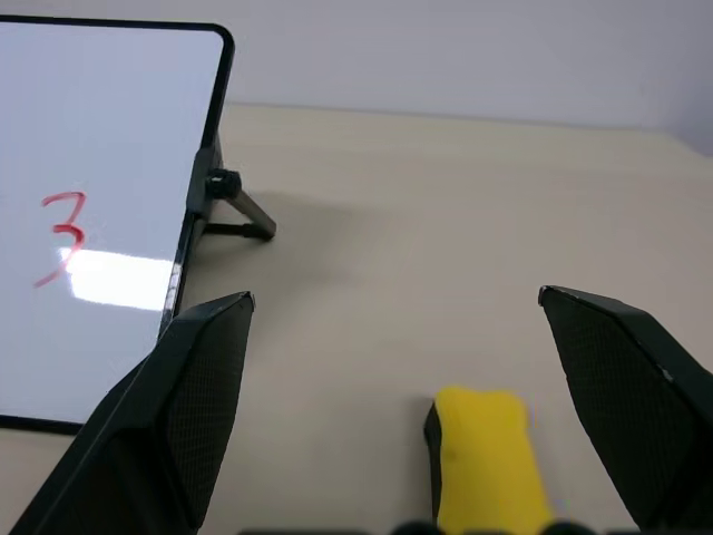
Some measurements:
Estimate the camera's range to pixel (x=585, y=327). Measure in centimetres. Round it. Write numbers in words.
nine centimetres
Estimate the camera's range to pixel (x=647, y=505). Measure in centimetres. Round it. Write numbers in words.
seven centimetres
Estimate the camera's range to pixel (x=27, y=447). Measure in centimetres. Round it. Write numbers in words.
eighteen centimetres
Estimate the camera's range to pixel (x=212, y=104). Measure in centimetres. Round it. Write numbers in words.
twenty-four centimetres
Estimate the camera's range to pixel (x=177, y=126). Measure in centimetres. Round it. Write numbers in words.
twenty-three centimetres
Estimate the camera's range to pixel (x=202, y=450). Measure in centimetres. Round it. Write numbers in words.
seven centimetres
please estimate depth for pixel (x=46, y=231)
Measure in centimetres. Round it. Write numbers in words.
twenty-one centimetres
Could you tell me how far apart pixel (x=212, y=104) and pixel (x=177, y=126) really are in centimetres? Round it. Write numbers in words.
two centimetres
